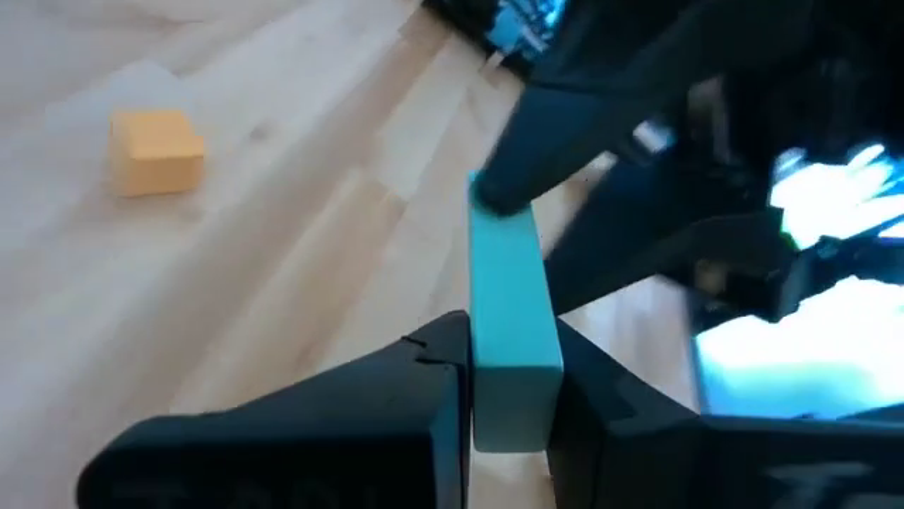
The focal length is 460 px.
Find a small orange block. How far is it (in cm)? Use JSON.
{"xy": [156, 142], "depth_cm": 20.8}
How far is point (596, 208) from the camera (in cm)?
15.7
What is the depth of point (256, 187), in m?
0.263
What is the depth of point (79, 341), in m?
0.180
